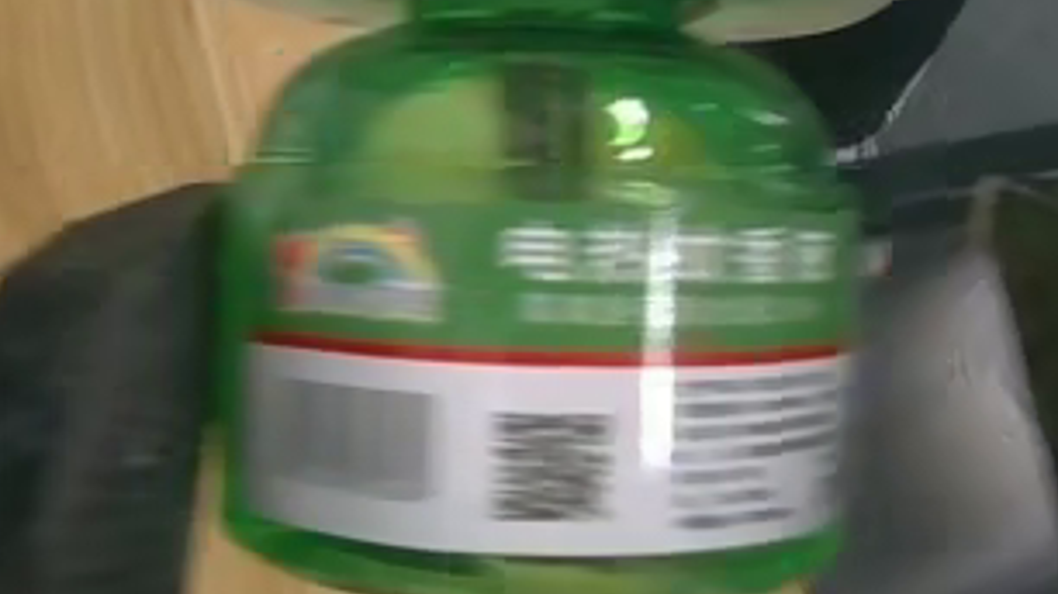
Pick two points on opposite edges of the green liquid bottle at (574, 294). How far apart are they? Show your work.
Actual size: about 4.0 cm
Edges: (222, 278), (854, 307)
Apparent size = sqrt((854 - 222)^2 + (307 - 278)^2) = 633 px
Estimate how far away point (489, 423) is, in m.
0.078
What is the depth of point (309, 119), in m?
0.080
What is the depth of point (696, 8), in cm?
8.8
